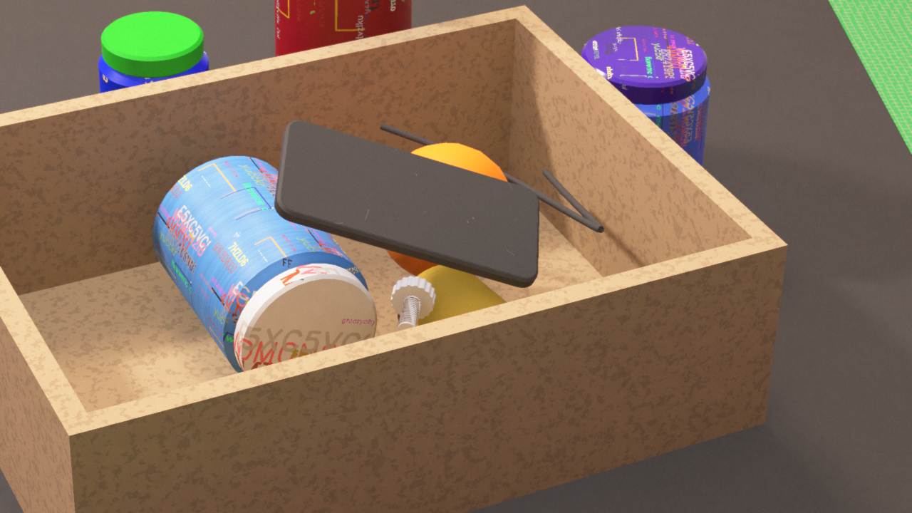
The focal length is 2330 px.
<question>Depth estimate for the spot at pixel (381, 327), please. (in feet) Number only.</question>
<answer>4.5</answer>
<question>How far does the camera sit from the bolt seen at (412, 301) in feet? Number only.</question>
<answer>4.2</answer>
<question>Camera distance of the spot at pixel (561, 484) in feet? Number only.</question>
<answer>4.1</answer>
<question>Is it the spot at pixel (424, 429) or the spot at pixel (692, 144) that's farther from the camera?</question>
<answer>spot at pixel (692, 144)</answer>
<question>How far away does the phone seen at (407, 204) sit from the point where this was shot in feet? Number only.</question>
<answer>4.2</answer>
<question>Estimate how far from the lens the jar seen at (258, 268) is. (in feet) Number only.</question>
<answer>4.2</answer>
